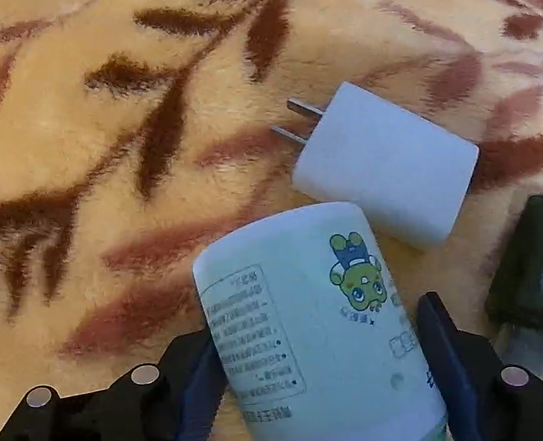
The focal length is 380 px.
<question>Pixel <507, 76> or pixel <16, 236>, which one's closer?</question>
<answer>Looking at pixel <16, 236> and pixel <507, 76>, the camera sits closer to pixel <16, 236>.</answer>
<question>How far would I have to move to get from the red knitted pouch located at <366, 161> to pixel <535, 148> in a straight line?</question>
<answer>I don't see any red knitted pouch in this image.</answer>
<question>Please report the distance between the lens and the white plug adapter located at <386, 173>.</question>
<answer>The camera sees the white plug adapter located at <386, 173> at a depth of 11.0 cm.</answer>
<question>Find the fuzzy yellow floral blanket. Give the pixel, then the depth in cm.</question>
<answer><50, 105>, 13.6 cm</answer>
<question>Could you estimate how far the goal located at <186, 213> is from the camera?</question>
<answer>I can't see the goal here.</answer>
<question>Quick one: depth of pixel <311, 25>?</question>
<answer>Pixel <311, 25> is at a depth of 15.0 cm.</answer>
